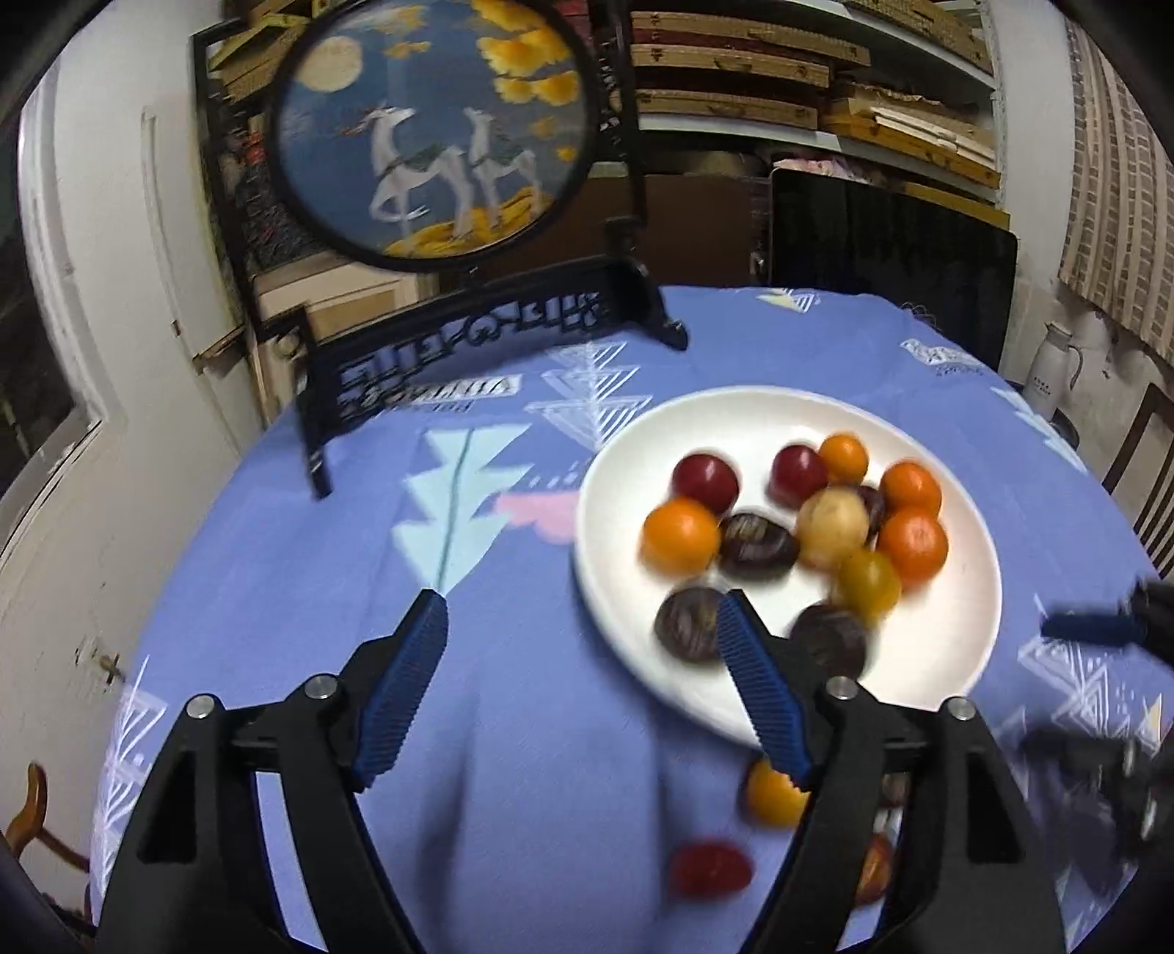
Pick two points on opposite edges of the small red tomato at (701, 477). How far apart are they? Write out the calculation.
Real size: about 3.9 cm
Endpoints: (676, 465), (737, 496)
Size in pixels = sqrt((737 - 676)^2 + (496 - 465)^2) = 68 px
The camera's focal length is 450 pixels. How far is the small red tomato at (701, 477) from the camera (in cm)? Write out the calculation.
Depth = focal length * real size / size in pixels = 450 * 3.9 / 68 = 25.8 cm
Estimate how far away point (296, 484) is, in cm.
32.9
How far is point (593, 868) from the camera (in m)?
0.13
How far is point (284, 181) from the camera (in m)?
0.23
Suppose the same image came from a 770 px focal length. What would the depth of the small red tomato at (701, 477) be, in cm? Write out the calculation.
Depth = focal length * real size / size in pixels = 770 * 3.9 / 68 = 44.2 cm
